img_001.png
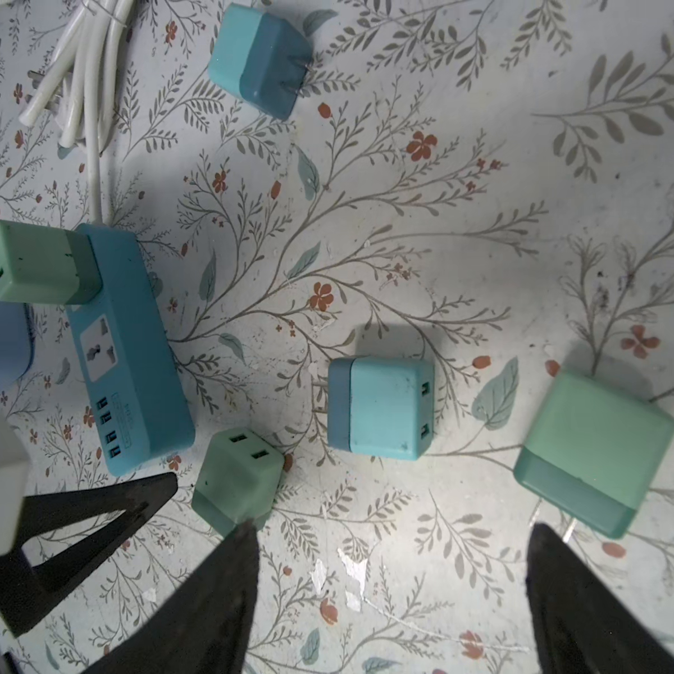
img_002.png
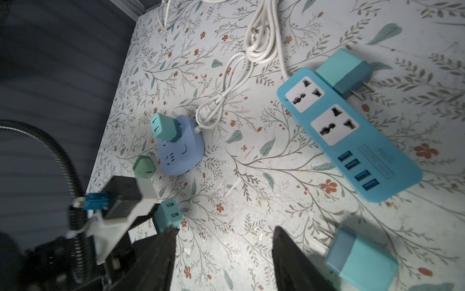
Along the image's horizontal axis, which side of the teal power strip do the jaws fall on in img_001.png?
Right

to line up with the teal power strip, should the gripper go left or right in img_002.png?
Right

